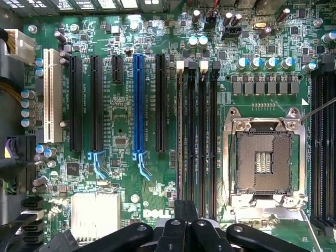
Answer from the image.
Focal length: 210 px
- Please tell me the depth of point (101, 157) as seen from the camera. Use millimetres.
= 198
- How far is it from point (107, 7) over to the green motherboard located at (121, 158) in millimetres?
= 142
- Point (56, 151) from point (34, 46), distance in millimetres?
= 105
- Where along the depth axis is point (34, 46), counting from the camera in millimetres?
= 200
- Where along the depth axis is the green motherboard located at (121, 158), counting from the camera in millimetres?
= 200
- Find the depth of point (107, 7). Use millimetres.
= 190
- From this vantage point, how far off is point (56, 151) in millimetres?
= 202
